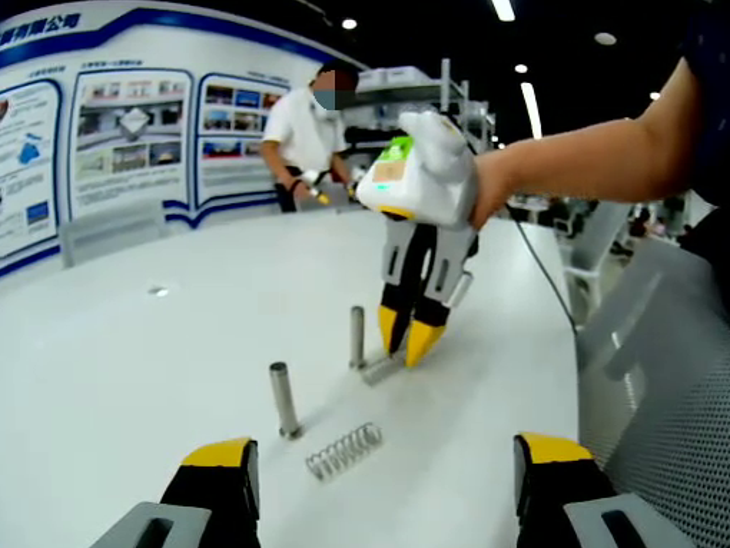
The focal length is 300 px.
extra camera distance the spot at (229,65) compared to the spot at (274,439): 1.68 m
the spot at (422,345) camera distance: 0.24 m
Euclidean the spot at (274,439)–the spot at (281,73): 2.99 m
